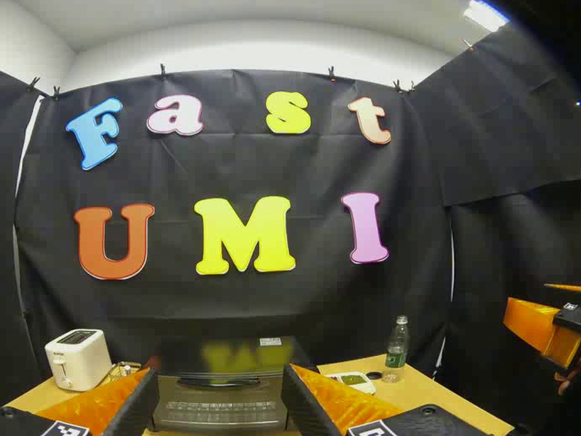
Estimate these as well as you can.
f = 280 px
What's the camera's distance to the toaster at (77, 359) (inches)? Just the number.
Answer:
15.5
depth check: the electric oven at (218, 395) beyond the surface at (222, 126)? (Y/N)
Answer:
N.
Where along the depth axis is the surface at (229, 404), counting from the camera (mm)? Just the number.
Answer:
344
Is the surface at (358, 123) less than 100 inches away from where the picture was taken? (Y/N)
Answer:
Y.
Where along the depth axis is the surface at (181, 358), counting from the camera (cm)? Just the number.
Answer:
41.4
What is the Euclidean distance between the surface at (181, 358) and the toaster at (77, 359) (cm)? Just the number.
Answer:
29.2
